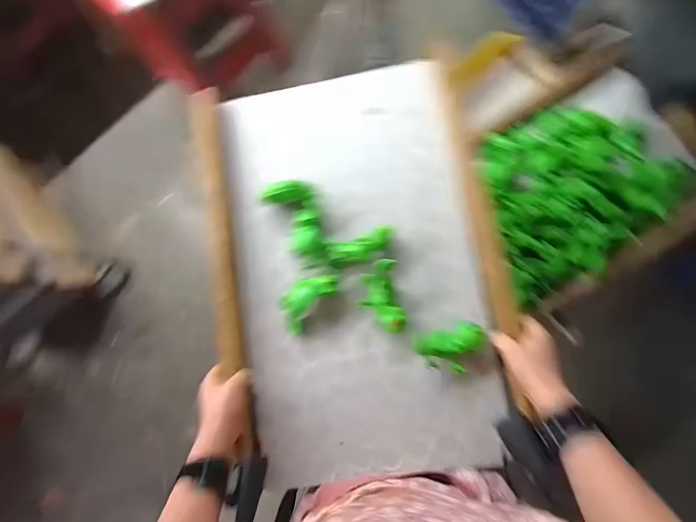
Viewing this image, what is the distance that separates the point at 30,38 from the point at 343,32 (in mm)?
1265

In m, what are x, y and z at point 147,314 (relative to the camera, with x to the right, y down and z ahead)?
(-0.752, 0.199, 1.361)

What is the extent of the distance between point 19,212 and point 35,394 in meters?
0.618

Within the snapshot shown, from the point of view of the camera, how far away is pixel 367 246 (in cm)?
50.6

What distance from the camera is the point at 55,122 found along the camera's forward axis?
4.207 feet

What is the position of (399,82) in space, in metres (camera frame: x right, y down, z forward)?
(0.080, -0.275, 0.559)

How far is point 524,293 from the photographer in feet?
2.456

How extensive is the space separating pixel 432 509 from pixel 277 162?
47.9 cm

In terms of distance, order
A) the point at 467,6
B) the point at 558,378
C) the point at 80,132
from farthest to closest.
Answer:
the point at 80,132 > the point at 467,6 > the point at 558,378

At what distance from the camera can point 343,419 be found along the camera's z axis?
49.7cm

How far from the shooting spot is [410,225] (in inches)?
22.69

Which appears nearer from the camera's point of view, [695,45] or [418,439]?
[418,439]

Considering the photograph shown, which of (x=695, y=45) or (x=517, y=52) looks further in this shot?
(x=517, y=52)

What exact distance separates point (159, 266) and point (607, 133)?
139.6cm

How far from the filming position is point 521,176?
0.772 metres

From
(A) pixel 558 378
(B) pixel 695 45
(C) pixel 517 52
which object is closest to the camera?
(A) pixel 558 378

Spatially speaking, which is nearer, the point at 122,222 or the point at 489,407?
the point at 489,407

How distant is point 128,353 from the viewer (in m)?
1.362

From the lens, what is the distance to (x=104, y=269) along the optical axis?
4.025 feet

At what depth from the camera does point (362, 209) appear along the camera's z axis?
583 millimetres

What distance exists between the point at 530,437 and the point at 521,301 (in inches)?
16.09

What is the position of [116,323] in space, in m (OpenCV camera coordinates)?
(-0.838, 0.225, 1.312)

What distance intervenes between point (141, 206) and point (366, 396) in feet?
3.762
